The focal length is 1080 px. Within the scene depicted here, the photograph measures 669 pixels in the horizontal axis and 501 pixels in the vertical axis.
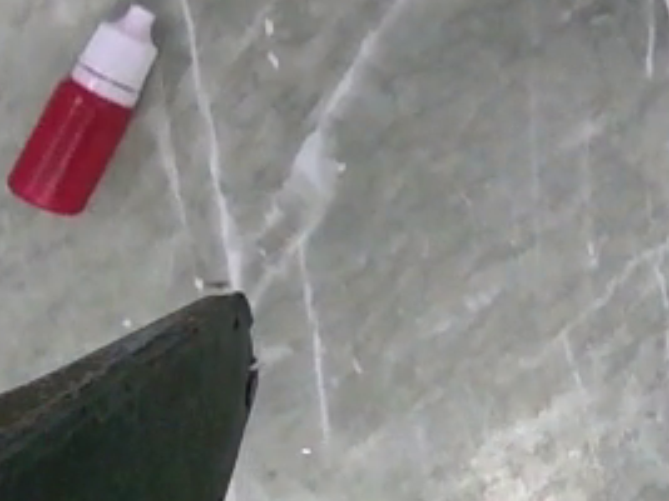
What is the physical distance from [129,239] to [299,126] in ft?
0.188

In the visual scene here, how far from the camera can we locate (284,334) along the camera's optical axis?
1.072 ft

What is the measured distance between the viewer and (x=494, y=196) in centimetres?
31.3

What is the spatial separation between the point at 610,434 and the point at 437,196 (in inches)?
3.49

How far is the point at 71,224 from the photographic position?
329mm

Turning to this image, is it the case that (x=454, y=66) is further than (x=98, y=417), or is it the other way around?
(x=454, y=66)

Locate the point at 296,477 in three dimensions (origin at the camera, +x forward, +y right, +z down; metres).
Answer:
(0.333, -0.009, 0.066)

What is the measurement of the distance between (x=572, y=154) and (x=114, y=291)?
136 millimetres

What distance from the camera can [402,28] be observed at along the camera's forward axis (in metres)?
0.309

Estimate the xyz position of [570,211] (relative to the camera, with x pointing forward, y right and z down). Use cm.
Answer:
(31.1, 6.9, -1.1)

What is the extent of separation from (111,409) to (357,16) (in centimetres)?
21.2

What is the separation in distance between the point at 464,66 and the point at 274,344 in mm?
97

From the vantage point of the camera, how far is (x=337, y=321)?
0.324 meters

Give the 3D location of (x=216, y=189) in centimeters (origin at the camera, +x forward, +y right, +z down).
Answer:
(32.2, -3.1, -1.8)

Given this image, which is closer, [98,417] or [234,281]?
[98,417]

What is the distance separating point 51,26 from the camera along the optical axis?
32.1 cm

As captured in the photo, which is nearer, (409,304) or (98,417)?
(98,417)

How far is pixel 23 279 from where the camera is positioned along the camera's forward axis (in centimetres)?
33.3

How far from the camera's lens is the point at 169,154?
1.058ft

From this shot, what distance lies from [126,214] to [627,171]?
0.143 meters

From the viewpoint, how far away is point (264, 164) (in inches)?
12.59
